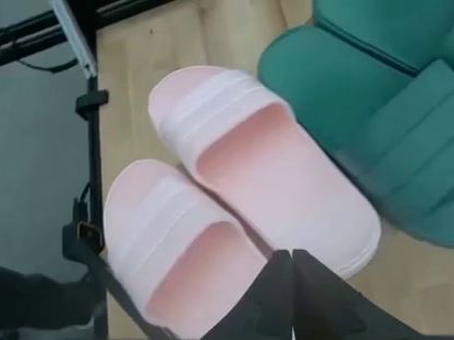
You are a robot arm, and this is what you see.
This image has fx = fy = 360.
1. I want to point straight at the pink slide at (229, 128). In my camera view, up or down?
Up.
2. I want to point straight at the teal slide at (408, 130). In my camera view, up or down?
Up.
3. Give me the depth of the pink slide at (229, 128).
About 0.278m.
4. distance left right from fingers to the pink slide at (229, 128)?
0.034m left.
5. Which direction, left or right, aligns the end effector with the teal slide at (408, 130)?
Right.
